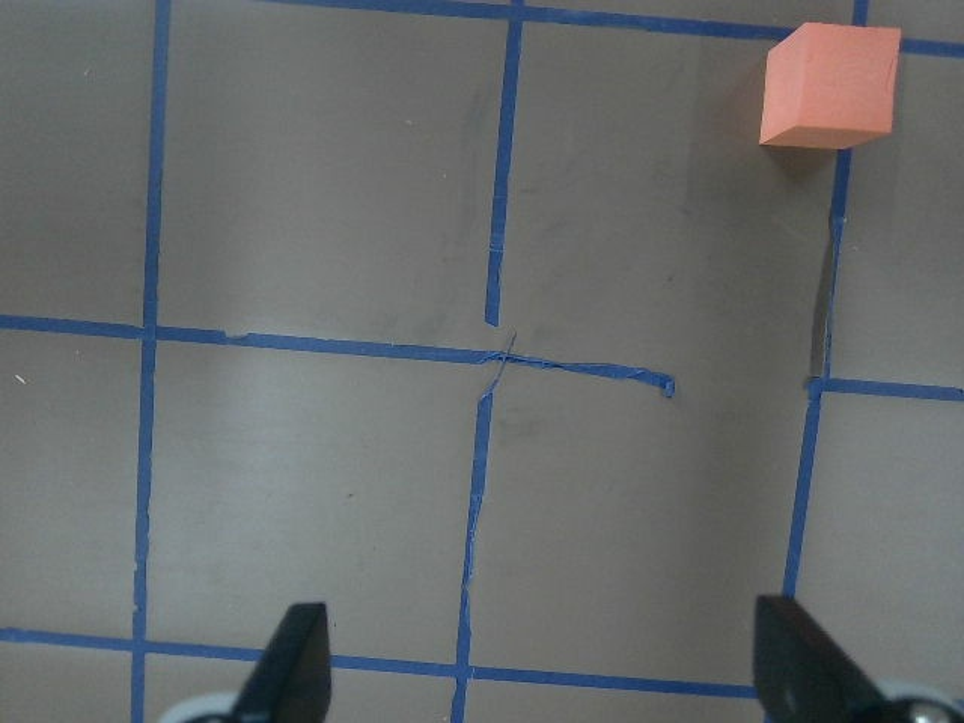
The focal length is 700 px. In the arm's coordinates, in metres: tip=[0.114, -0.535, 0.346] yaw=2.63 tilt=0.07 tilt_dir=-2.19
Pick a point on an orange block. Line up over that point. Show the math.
Orange block: at (829, 97)
Going straight down, the gripper lands at: (503, 425)
Gap right in the picture ≈ 0.202 m
Gap up in the picture ≈ 0.205 m
Picture right, in the arm's axes = (cos(yaw), sin(yaw)) = (cos(2.63), sin(2.63)) = (-0.872, 0.490)
Picture up, in the arm's axes = (-sin(yaw), cos(yaw)) = (-0.490, -0.872)
Move = gap right · picture right + gap up · picture up = 0.202 · (-0.872, 0.490) + 0.205 · (-0.490, -0.872) = (-0.277, -0.080) m
Goal = tip + move = (0.114, -0.535) + (-0.277, -0.080) = (-0.163, -0.615) m
Distance to move = √((-0.277)² + (-0.080)²) = 0.288 m
Already lined up (within 0.02 m)? 0.288 ≥ 0.02, so no
